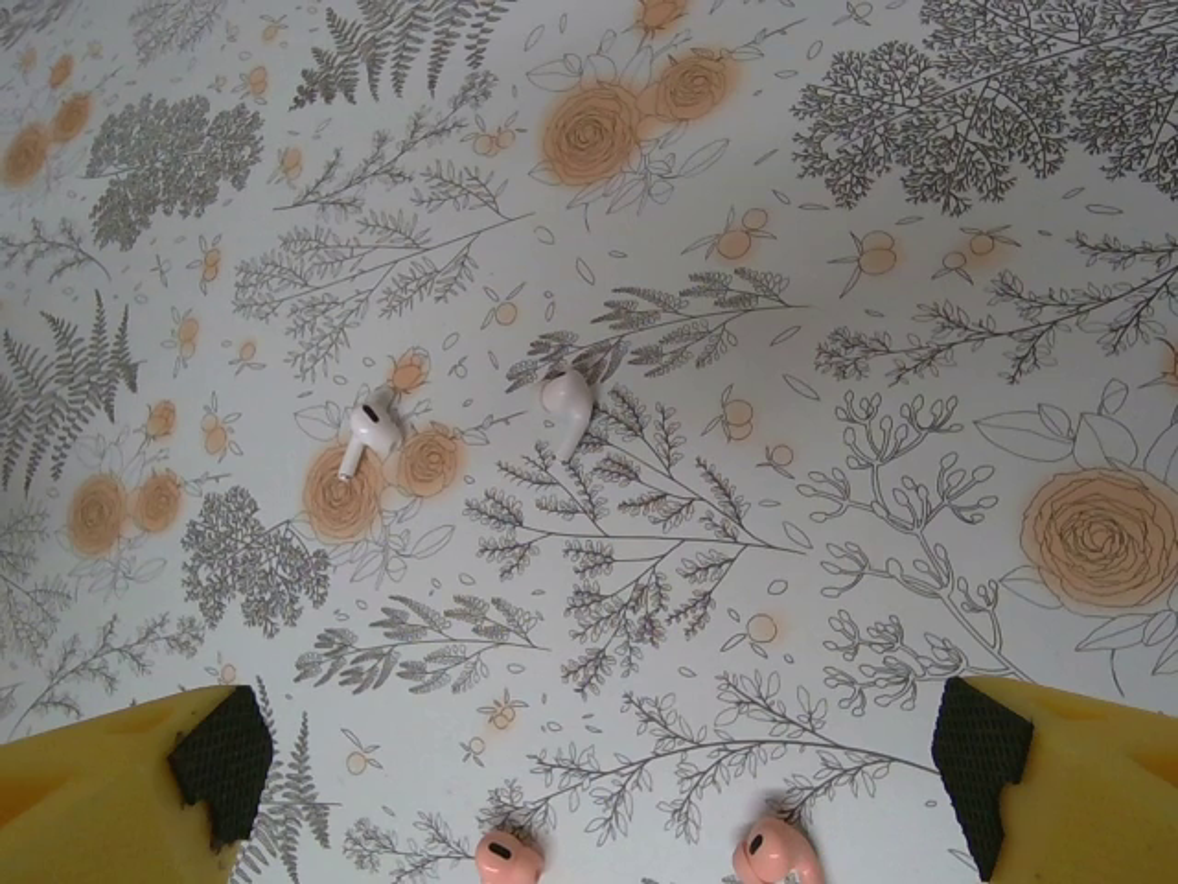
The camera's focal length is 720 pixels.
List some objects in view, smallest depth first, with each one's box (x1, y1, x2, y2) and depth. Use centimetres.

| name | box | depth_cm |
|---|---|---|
| white wireless earbud | [541, 370, 595, 462] | 24.9 |
| white wireless earbud | [339, 398, 399, 481] | 27.7 |

